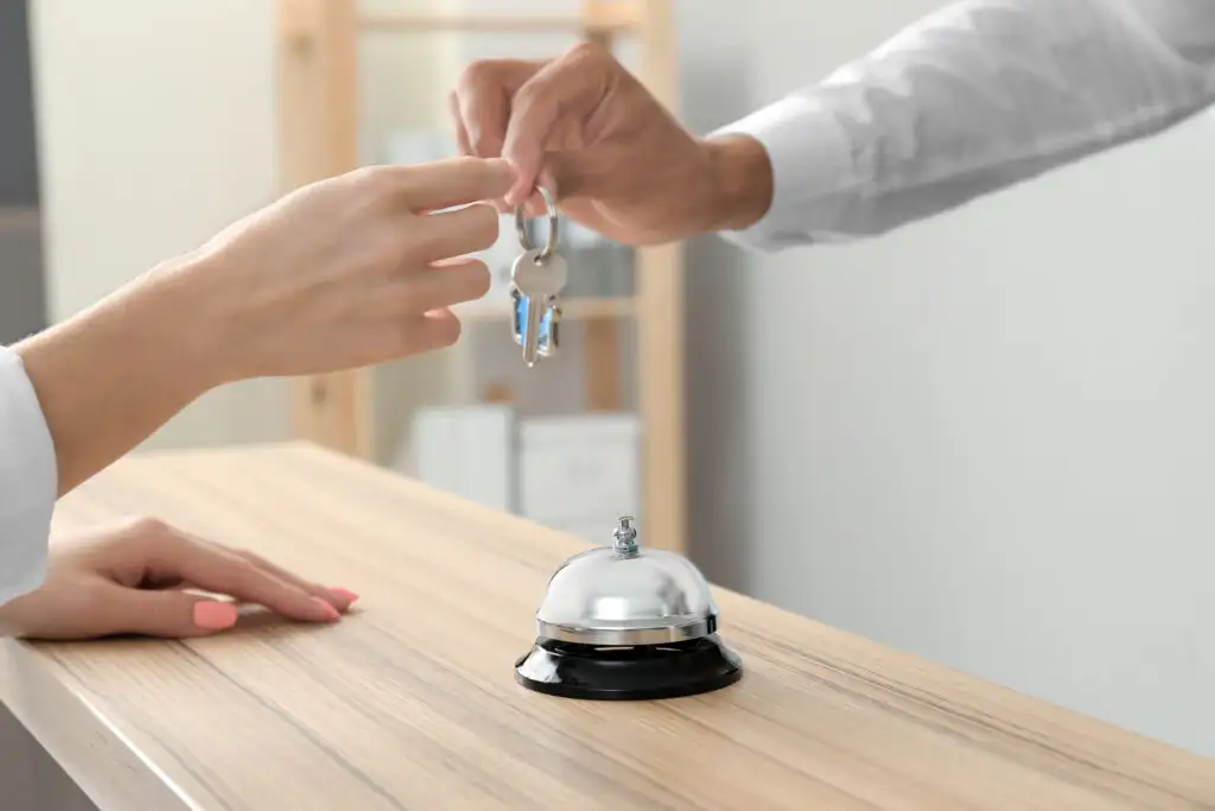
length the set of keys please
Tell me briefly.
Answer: Somewhere around 2.7in.
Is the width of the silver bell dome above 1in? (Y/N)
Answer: Y
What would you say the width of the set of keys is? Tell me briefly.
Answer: Looks like 0.8in.
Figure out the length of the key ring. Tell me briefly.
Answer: Approximately 1.2in.
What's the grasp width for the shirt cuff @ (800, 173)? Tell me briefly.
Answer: 3.1in or so.
